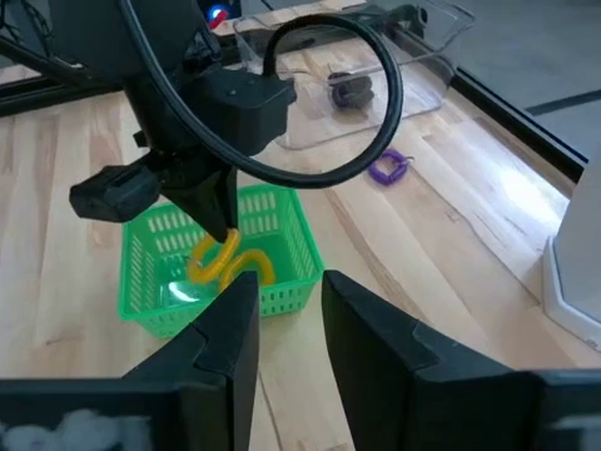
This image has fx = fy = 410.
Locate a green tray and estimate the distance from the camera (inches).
[279, 267], 14.7 inches
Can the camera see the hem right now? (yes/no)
no
